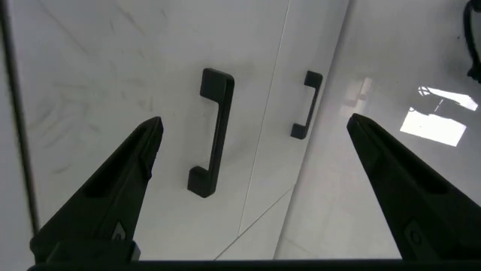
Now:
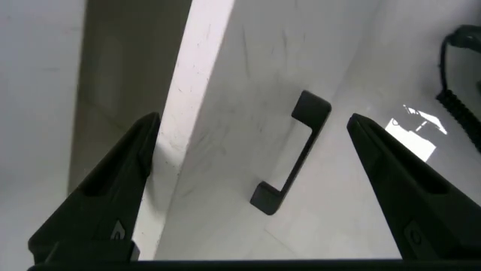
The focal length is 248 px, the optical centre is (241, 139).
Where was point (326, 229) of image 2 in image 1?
[362, 236]
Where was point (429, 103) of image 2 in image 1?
[457, 81]
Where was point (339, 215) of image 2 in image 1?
[374, 219]
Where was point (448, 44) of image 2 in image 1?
[471, 10]
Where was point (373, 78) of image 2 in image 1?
[388, 64]
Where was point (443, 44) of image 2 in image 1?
[466, 9]
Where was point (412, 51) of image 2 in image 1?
[428, 27]
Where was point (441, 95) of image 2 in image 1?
[473, 70]
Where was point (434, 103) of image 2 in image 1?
[464, 80]
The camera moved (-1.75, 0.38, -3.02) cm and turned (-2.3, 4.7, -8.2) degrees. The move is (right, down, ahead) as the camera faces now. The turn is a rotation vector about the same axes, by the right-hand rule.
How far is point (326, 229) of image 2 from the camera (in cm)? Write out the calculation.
In image 1: (362, 236)
Lens distortion: small
Corrected for the turn = (362, 236) rotated by (2.3, -4.7, 8.2) degrees = (323, 236)
Parallax in y = 236 - 229 = 7 px, too small to triangulate
Estimated depth: about 59.6 cm
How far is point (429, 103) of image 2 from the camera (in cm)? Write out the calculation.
In image 1: (457, 81)
Lens distortion: small
Corrected for the turn = (457, 81) rotated by (2.3, -4.7, 8.2) degrees = (431, 103)
Parallax in x = 431 - 429 = 2 px, too small to triangulate
Estimated depth: about 46.0 cm
